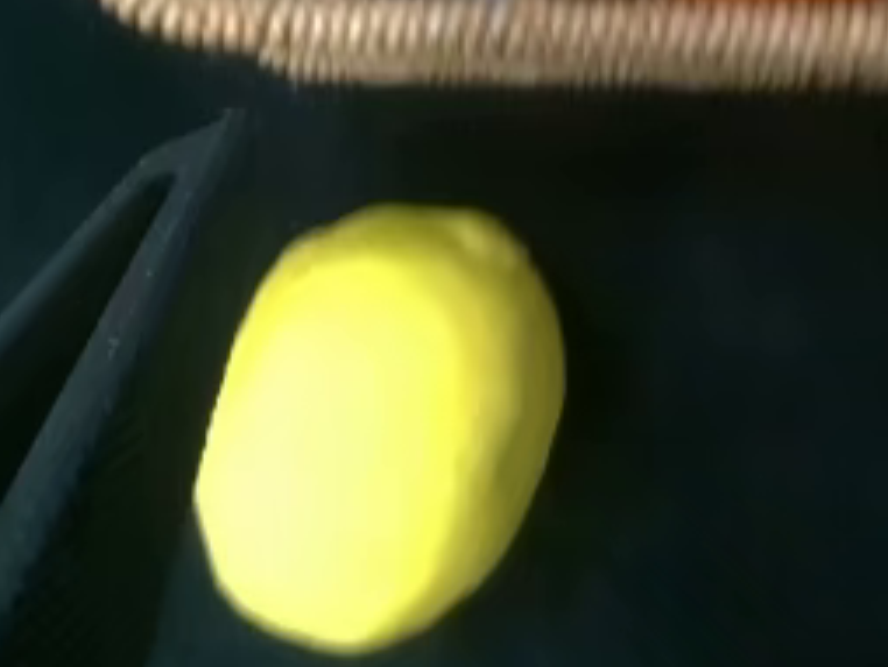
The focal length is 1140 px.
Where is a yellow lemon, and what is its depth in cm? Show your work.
Pixel: (386, 417)
Opposite edges: (316, 647), (447, 209)
Apparent size = √((447 − 316)² + (647 − 209)²) = 457 px
Physical size ≈ 7.7 cm
Depth = focal length × physical size ÷ apparent size = 1140 × 7.7 ÷ 457 = 19.2 cm
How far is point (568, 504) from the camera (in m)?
0.234
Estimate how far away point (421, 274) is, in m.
0.189
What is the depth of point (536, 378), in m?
0.195
